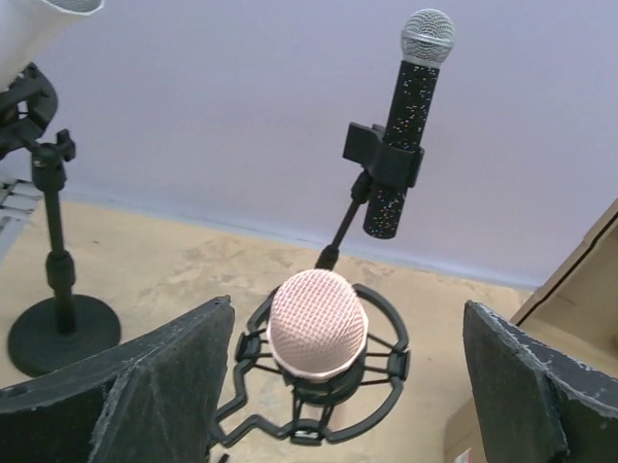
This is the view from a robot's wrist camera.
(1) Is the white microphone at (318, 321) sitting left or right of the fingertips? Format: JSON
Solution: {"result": "left"}
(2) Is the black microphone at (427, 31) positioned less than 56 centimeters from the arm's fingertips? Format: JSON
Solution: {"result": true}
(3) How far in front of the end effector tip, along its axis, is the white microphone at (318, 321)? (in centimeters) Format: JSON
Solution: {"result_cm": 2.5}
